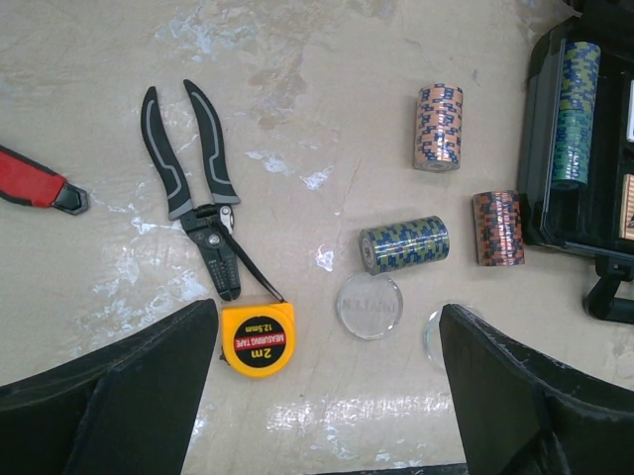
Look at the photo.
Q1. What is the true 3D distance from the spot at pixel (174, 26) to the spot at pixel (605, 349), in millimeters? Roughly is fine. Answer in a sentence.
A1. The straight-line distance between the spot at pixel (174, 26) and the spot at pixel (605, 349) is 512mm.

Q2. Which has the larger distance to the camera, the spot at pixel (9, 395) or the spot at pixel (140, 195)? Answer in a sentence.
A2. Of the spot at pixel (9, 395) and the spot at pixel (140, 195), the camera is farther from the spot at pixel (140, 195).

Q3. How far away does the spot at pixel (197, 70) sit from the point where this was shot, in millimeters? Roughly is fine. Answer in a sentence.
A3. The spot at pixel (197, 70) has a depth from the camera of 357mm.

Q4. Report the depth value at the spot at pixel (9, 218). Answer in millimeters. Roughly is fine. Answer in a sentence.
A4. The distance between the lens and the spot at pixel (9, 218) is 326mm.

